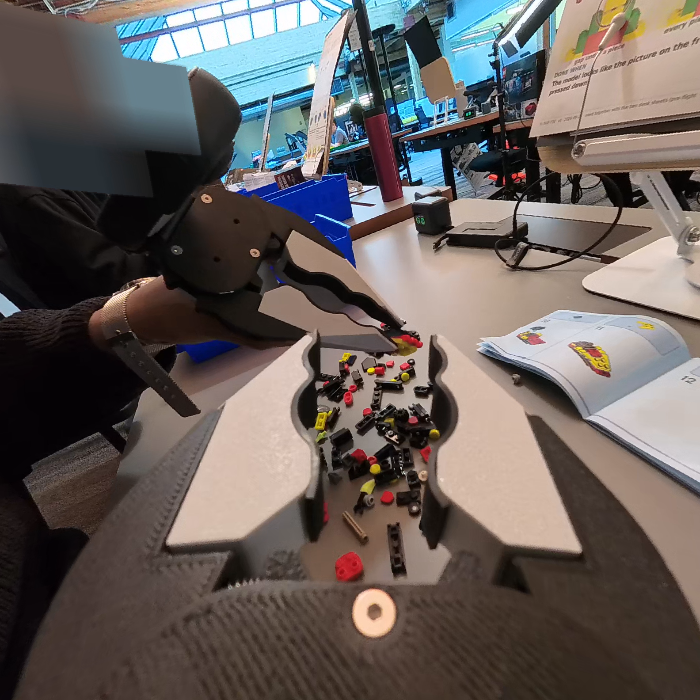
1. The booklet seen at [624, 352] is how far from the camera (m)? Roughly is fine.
0.25 m
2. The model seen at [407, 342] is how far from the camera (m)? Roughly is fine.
0.26 m
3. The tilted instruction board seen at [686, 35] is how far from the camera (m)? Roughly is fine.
0.24 m
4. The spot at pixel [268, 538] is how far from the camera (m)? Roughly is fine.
0.06 m
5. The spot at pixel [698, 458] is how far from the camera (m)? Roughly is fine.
0.18 m
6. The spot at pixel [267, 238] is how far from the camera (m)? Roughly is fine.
0.23 m
